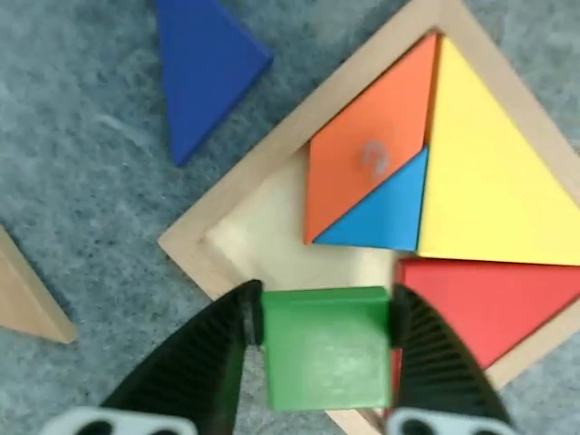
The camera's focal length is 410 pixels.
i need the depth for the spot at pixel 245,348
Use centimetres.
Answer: around 11.0 cm
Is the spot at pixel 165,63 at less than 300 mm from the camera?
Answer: yes
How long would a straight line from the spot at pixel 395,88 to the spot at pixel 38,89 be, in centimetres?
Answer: around 11.7 cm
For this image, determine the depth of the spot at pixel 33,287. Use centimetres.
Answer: around 14.4 cm
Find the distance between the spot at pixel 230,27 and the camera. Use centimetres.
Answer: around 12.5 cm
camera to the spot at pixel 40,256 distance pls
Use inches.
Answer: around 5.9 in
